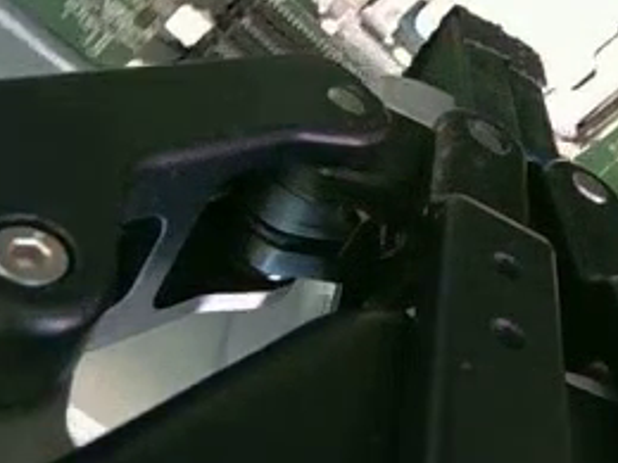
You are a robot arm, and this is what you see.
The segment joining the surface at 400,276 and the surface at 562,231 has a length of 0.024m.
The segment joining the surface at 15,93 and the surface at 312,24 has a length of 0.166m.
The segment joining the surface at 543,276 and the surface at 29,55 has a length of 0.192m.
Seen from the camera, of the surface at 352,407 and the surface at 562,231 the further one is the surface at 562,231.
